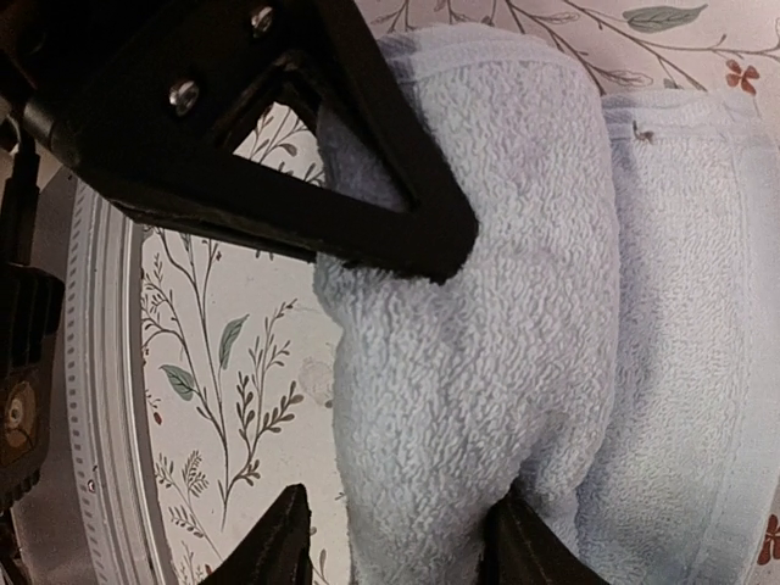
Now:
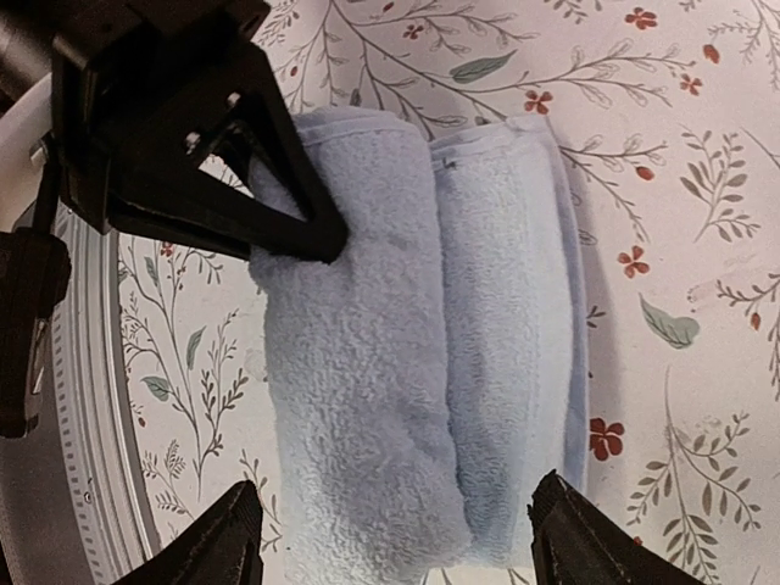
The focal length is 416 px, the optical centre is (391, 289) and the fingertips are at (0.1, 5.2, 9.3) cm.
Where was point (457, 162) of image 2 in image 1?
[655, 134]
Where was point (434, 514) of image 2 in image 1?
out of view
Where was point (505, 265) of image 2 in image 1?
[710, 301]
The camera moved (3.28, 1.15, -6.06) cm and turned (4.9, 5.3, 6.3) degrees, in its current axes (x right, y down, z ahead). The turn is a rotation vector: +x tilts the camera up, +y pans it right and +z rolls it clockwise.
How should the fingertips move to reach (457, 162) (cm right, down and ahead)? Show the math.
Match in image 1: (655, 134)
Lens distortion: too large to triangulate
Estimated depth ≈ 16.5 cm
Right of the camera ≈ 2.7 cm
Down from the camera ≈ -5.2 cm
Offset = (right, down, depth) − fingertips = (2.7, -5.2, 16.5) − (0.1, 5.2, 9.3) = (2.6, -10.4, 7.2) cm
Between the fingers? no
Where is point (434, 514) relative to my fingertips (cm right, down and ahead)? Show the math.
Match in image 1: out of view, so can't triangulate
Estimated depth ≈ 11.5 cm
Right of the camera ≈ 1.3 cm
Down from the camera ≈ 6.9 cm
Offset = (right, down, depth) − fingertips = (1.3, 6.9, 11.5) − (0.1, 5.2, 9.3) = (1.2, 1.7, 2.2) cm
Between the fingers? no
